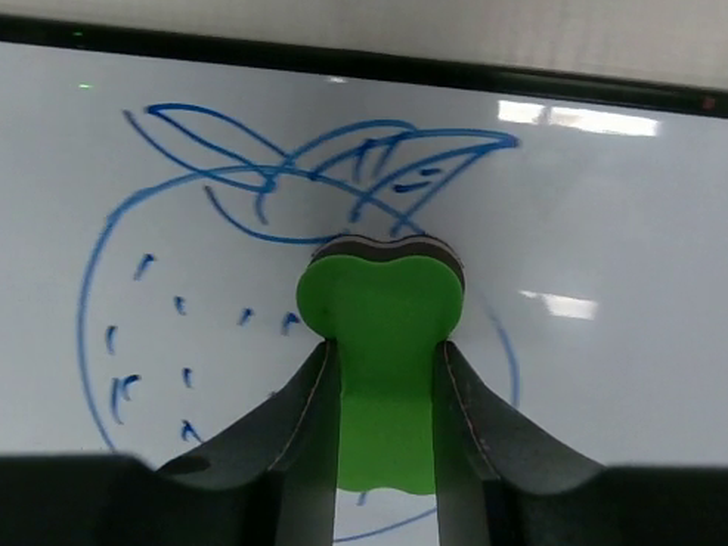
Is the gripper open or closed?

Closed around an object

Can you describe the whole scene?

A whiteboard with a dark edge along the top carries a blue marker drawing of a round, leafy fruit with small marks on it. Two black gripper fingers hold a green eraser over the drawing, and part of the outline on the right looks faded. Bright reflections show on the right side of the board.

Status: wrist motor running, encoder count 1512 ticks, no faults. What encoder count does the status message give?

1512 ticks

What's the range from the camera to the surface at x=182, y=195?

15.7 cm

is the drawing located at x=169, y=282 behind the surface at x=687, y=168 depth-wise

yes

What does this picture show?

A gripper holds a green eraser against a whiteboard that has a blue drawing of a strawberry-like fruit on it.

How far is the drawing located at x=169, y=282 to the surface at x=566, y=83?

12.0 cm

